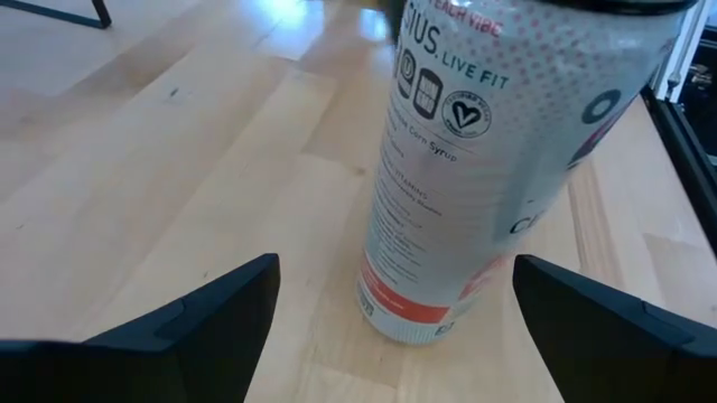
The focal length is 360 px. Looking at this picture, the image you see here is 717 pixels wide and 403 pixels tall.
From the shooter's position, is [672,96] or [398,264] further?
[672,96]

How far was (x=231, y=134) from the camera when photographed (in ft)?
0.848

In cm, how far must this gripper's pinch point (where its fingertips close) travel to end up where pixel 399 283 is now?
2.8

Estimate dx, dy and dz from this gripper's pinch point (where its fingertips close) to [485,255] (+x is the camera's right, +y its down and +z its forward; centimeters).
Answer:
(2.8, -0.3, 0.3)

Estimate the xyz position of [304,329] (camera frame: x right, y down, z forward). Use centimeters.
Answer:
(-2.8, 6.1, 17.6)

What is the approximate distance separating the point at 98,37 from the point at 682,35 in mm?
547

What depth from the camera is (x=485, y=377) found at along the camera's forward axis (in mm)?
170

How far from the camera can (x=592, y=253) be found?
22.4cm

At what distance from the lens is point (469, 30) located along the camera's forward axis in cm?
6.8

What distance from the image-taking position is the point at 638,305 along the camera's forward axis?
71 mm

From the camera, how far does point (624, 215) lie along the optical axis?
0.818ft

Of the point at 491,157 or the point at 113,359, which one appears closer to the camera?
the point at 113,359

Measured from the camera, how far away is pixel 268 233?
209mm

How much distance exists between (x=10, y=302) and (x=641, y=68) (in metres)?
0.250

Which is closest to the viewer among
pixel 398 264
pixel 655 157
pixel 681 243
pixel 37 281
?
pixel 398 264

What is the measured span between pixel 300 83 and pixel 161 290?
20.0 centimetres

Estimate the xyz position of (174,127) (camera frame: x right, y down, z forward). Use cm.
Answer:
(-13.4, -5.6, 25.8)

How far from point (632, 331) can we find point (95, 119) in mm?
315

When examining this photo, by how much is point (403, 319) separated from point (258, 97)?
8.50 inches

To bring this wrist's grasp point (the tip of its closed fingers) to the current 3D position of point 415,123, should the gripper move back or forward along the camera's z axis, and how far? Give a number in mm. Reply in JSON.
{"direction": "back", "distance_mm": 21}

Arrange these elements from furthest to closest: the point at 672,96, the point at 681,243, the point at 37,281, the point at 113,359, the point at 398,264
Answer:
the point at 672,96, the point at 681,243, the point at 37,281, the point at 398,264, the point at 113,359

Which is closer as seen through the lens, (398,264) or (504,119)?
(504,119)

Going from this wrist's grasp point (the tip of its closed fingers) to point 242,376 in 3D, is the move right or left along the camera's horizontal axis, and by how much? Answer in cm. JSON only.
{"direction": "left", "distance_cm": 3.7}

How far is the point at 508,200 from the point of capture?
0.093 metres

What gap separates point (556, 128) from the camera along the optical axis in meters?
0.074

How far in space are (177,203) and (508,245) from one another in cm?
18.7

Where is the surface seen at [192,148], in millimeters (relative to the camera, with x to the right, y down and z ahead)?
(-115, -39, 245)
